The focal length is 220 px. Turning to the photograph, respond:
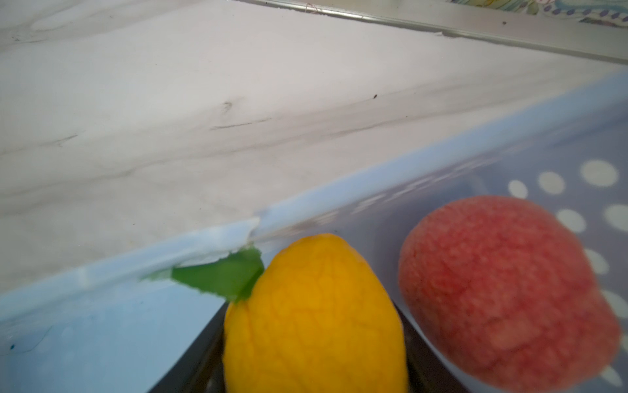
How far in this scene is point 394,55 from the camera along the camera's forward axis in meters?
0.139

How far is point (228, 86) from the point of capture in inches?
5.75

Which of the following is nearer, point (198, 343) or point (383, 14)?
point (198, 343)

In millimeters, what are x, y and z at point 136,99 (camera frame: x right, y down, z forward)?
(-117, -57, 151)

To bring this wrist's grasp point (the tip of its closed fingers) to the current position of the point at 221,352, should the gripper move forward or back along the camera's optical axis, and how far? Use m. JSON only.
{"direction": "back", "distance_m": 0.021}

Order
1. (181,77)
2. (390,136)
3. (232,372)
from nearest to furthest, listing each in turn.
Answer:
(232,372) → (390,136) → (181,77)

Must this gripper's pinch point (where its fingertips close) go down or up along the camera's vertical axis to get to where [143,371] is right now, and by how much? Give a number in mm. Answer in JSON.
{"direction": "down", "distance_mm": 42}

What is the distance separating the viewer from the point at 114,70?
15.7 cm

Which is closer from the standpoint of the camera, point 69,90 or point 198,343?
point 198,343

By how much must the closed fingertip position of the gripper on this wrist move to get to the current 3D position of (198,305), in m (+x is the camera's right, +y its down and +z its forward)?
(-0.060, 0.010, 0.026)

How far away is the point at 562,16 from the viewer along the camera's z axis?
14.3 centimetres

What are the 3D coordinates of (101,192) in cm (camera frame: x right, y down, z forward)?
(-13.4, 0.3, 14.3)

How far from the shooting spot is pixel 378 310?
0.067 metres

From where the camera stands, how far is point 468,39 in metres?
0.137

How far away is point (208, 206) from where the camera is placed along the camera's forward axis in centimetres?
13.5

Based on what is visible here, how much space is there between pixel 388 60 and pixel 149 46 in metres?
0.167

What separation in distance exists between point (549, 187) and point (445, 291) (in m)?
0.097

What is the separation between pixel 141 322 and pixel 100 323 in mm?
26

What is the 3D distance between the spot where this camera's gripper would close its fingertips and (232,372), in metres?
0.038

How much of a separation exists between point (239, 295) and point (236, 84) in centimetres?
12.5

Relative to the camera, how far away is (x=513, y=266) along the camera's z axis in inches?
2.49

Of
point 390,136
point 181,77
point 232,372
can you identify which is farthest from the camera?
point 181,77

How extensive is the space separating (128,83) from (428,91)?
7.91 inches

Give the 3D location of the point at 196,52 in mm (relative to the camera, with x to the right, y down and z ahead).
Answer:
(-77, -88, 153)

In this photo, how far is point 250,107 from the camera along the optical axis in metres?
0.142

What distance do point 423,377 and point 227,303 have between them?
70mm
